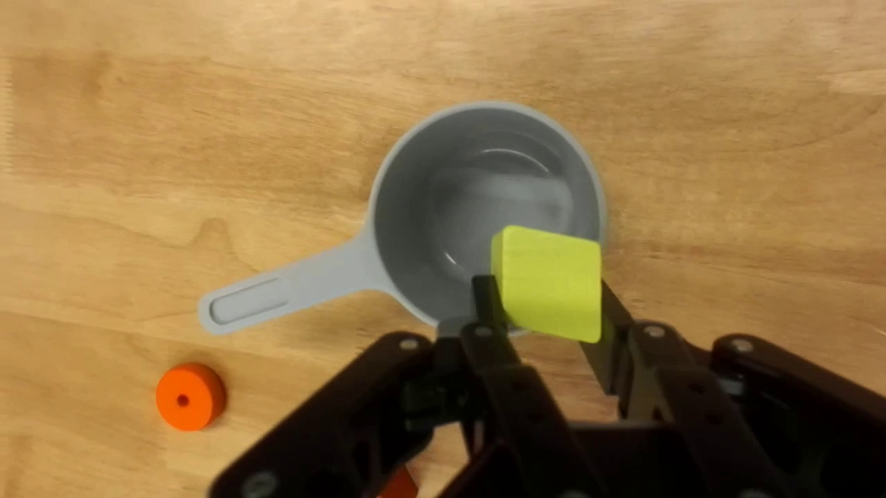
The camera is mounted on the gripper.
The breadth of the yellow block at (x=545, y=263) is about 33 mm.
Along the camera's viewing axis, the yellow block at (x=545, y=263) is 157 mm out.
